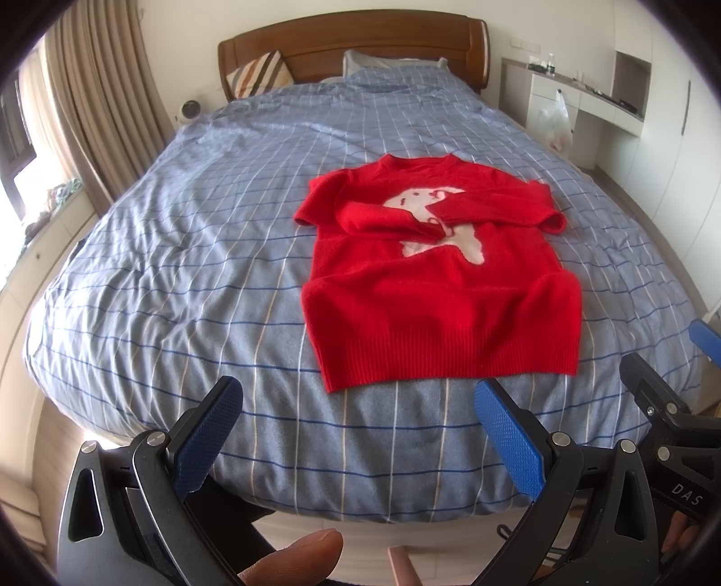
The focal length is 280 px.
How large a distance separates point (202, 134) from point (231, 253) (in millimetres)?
939

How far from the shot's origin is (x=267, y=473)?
0.226 meters

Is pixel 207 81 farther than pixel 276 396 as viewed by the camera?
Yes

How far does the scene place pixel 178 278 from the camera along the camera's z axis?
357mm

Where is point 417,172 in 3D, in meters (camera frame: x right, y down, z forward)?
(0.115, -0.238, 0.476)

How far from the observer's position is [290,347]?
10.64 inches

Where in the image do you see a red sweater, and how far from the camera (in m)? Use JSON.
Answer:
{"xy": [432, 288], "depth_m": 0.276}

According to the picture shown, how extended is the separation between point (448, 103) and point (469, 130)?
1.288 ft

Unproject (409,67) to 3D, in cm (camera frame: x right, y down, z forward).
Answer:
(28.7, -126.6, 110.9)

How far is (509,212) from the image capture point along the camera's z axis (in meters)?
0.377

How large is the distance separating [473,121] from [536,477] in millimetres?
1005

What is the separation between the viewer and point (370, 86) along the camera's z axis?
1.076 m

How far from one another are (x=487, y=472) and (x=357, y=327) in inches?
7.91

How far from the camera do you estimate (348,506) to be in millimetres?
218

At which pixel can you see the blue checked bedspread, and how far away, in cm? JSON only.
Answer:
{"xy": [180, 252], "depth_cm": 39.7}

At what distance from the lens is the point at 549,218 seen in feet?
1.153

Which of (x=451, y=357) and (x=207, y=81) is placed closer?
(x=451, y=357)

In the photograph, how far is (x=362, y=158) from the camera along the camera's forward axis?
1.766 feet

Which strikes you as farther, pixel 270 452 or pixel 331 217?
pixel 331 217
